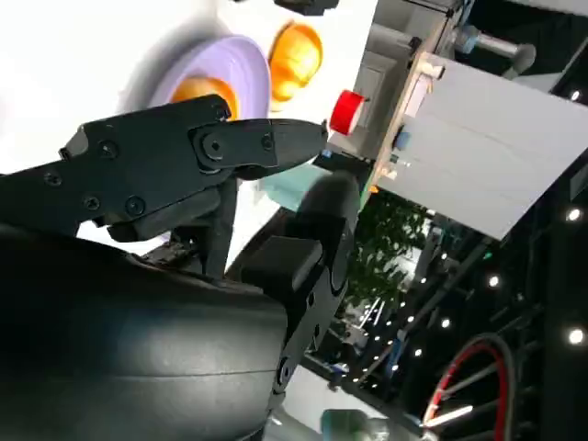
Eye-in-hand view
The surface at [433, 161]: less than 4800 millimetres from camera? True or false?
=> true
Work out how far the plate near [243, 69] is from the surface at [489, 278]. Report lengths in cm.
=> The straight-line distance between the plate near [243, 69] and the surface at [489, 278] is 461.9 centimetres.
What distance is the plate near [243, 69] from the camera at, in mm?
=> Seen from the camera, the plate near [243, 69] lies at a depth of 344 millimetres.
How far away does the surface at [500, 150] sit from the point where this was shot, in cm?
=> The distance between the lens and the surface at [500, 150] is 217.4 centimetres.
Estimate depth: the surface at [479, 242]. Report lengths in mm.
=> The range from the camera to the surface at [479, 242] is 4209 millimetres.
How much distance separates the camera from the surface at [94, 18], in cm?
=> The surface at [94, 18] has a depth from the camera of 19.5 centimetres.
